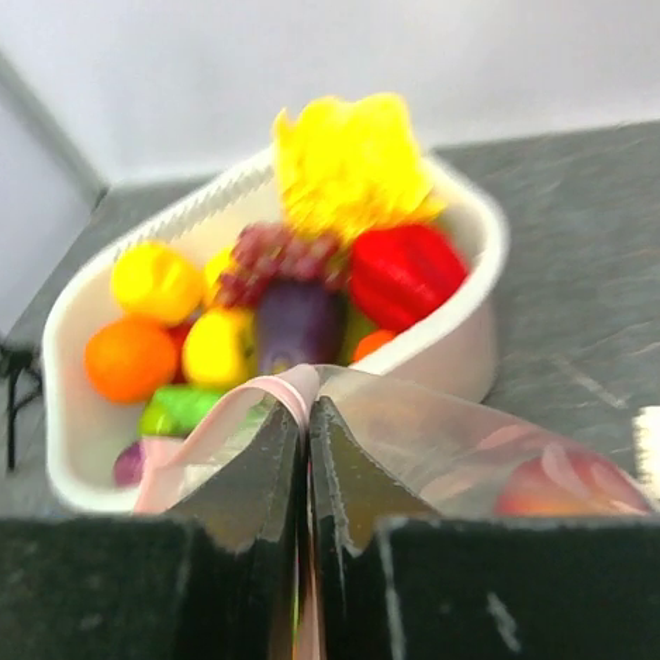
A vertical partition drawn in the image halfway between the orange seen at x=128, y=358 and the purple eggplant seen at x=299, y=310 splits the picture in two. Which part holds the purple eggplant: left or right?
right

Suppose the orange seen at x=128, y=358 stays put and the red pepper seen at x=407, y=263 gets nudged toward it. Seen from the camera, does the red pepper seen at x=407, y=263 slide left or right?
left

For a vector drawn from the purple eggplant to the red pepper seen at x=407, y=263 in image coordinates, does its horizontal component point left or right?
right

